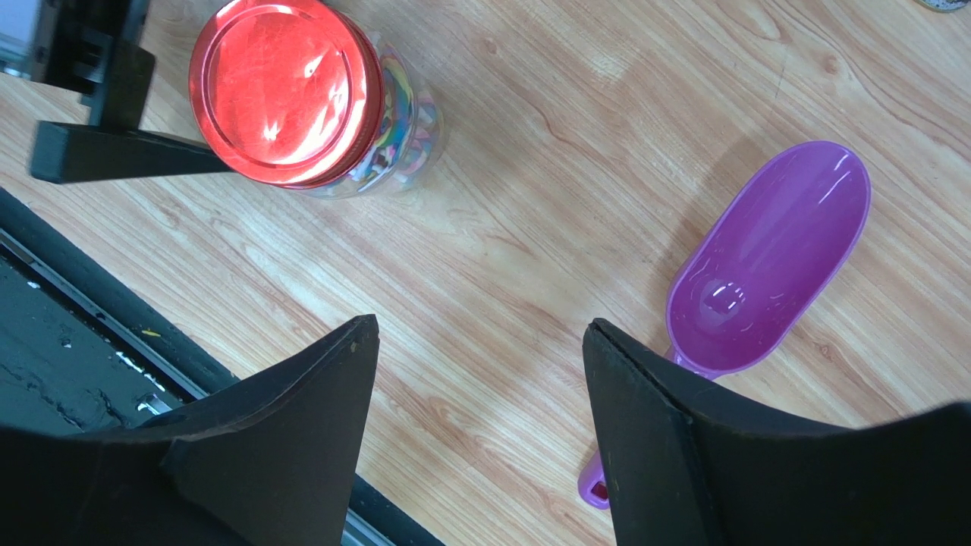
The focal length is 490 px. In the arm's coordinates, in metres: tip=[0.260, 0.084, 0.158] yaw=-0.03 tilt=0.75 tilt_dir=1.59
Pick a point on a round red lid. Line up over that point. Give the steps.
Round red lid: at (284, 92)
Going straight down, the gripper lands at: (492, 266)
Gap right in the image: about -0.058 m
Gap up in the image: about 0.072 m
Image right, in the arm's axes = (cos(yaw), sin(yaw)) = (cos(-0.03), sin(-0.03)) = (1.000, -0.030)
Image up, in the arm's axes = (-sin(yaw), cos(yaw)) = (0.030, 1.000)
Move = gap right * image right + gap up * image up = -0.058 * (1.000, -0.030) + 0.072 * (0.030, 1.000) = (-0.056, 0.074) m
Goal = tip + move = (0.260, 0.084) + (-0.056, 0.074) = (0.204, 0.158) m
Length of the move = sqrt((-0.056)^2 + 0.074^2) = 0.093 m
Lined up already (within 0.02 m)? 0.093 >= 0.02, so no
